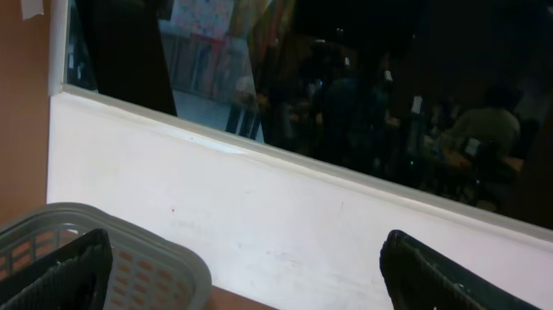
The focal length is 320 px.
[request] Which direction, up or down in its own view, must the hand go to point right at the large grey plastic basket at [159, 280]?
[reply] down
[request] Which side of the fingers is the large grey plastic basket on, and how far over? Give it in m. Round it. Just the number. Positive means left.
[reply] +0.13
[request] How far ahead of the fingertips, in the direction they point, is the large grey plastic basket? Give it in m. Round it. Just the number.
[reply] 0.26
